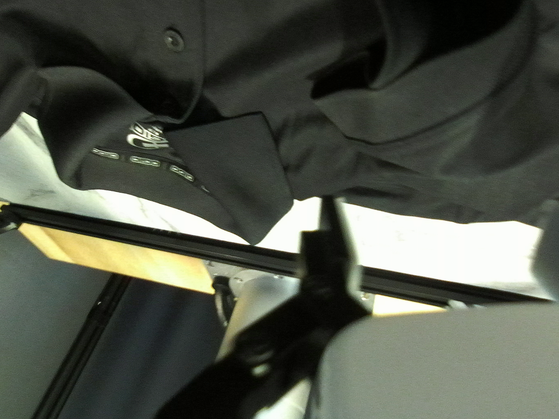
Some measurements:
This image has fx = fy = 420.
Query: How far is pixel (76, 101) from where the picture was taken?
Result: 0.27 m
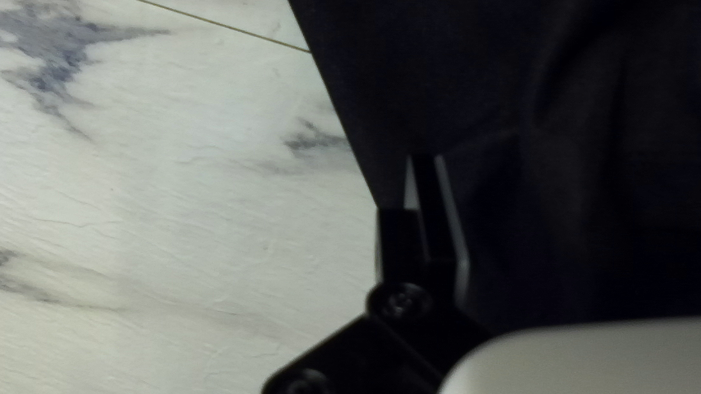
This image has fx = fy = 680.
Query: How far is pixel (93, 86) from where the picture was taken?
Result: 0.21 m
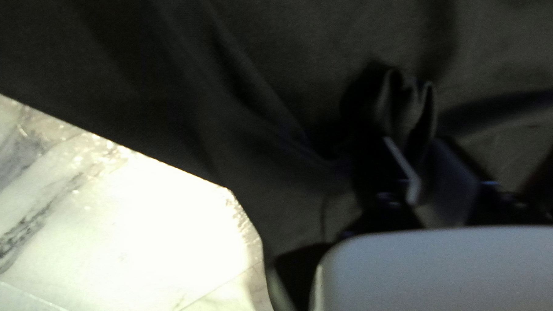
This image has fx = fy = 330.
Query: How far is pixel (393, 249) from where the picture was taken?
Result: 0.07 m
